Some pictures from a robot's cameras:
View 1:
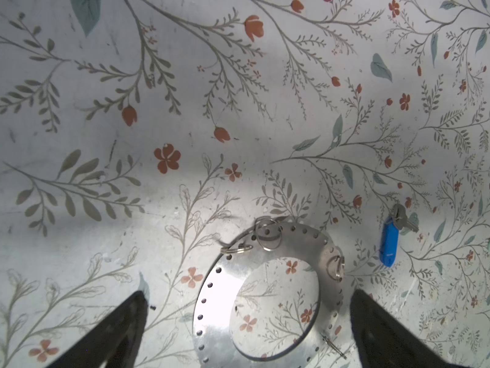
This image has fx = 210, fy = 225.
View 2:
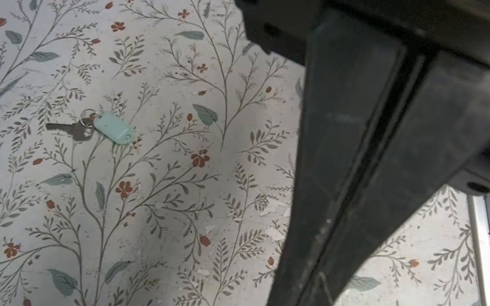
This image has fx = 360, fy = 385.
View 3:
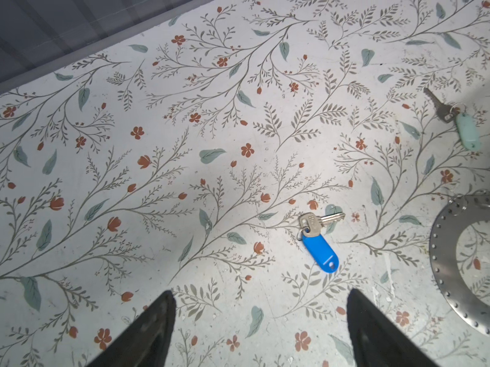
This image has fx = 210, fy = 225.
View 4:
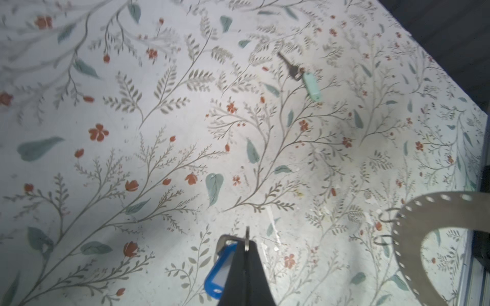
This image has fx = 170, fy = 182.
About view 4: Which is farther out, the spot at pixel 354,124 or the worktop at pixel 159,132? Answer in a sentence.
I think the spot at pixel 354,124.
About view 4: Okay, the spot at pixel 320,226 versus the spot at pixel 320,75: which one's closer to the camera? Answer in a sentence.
It's the spot at pixel 320,226.
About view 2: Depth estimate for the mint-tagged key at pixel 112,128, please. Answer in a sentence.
I'd estimate 381 mm.
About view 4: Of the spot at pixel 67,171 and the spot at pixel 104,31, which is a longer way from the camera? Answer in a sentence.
My answer is the spot at pixel 104,31.
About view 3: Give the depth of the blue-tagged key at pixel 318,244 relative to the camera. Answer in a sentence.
I'd estimate 219 mm.
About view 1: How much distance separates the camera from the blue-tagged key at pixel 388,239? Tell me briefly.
Roughly 213 mm.
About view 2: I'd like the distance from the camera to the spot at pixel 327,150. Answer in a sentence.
The depth is 82 mm.
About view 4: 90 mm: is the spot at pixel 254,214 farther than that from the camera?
yes
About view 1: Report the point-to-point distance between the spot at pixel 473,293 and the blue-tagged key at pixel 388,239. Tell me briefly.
~228 mm
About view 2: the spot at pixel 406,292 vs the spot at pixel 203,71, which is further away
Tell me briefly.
The spot at pixel 203,71, I'd say.
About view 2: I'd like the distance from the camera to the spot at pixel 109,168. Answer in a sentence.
The camera is 360 mm from the spot at pixel 109,168.
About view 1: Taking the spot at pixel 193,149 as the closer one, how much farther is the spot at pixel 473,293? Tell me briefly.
Looks like 160 mm.
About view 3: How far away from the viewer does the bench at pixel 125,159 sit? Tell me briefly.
Close to 266 mm.
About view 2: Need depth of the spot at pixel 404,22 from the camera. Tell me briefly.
78 mm or so.
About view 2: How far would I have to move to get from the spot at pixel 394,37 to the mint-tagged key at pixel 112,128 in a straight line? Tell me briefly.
Looks like 344 mm.
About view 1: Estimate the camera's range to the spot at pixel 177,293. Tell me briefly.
145 mm from the camera.
